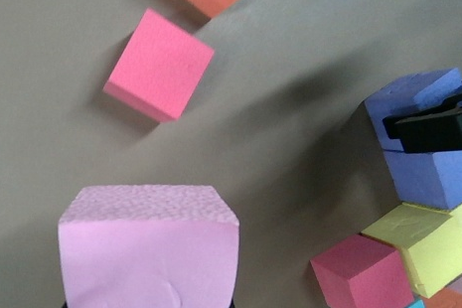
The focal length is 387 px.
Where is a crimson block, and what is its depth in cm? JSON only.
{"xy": [359, 276], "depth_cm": 35.2}
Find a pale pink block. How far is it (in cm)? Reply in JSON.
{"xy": [149, 282], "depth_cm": 12.6}
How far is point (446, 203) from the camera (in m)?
0.370
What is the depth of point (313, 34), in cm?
37.8
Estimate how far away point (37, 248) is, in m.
0.334
